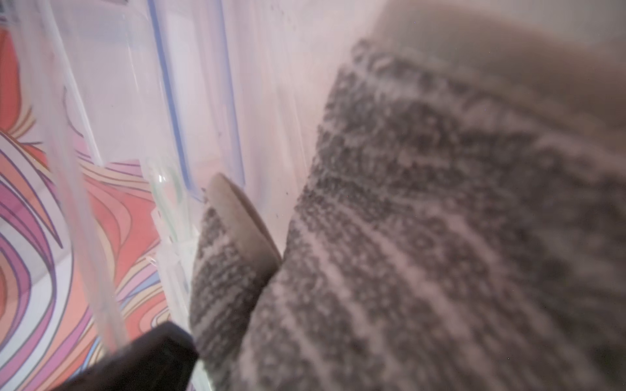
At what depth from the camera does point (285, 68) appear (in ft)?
0.314

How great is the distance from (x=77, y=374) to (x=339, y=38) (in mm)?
127

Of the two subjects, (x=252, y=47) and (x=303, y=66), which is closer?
(x=303, y=66)

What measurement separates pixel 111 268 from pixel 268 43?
57.6cm

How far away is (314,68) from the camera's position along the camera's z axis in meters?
0.083

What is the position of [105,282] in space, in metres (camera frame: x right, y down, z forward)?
(-0.412, 0.169, 0.457)

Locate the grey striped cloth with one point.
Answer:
[423,237]

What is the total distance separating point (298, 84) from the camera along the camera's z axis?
3.60 inches

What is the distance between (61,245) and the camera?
1.388ft

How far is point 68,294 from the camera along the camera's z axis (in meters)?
0.425

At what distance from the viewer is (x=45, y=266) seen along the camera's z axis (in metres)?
0.408

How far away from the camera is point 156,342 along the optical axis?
0.076 metres

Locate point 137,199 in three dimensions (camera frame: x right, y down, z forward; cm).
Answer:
(-37.9, 1.0, 50.3)

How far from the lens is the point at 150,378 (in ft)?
0.239

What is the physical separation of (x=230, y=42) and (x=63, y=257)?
55.3 centimetres

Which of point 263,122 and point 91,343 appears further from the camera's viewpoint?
point 91,343

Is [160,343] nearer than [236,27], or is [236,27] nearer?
[160,343]

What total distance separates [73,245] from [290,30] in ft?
1.929
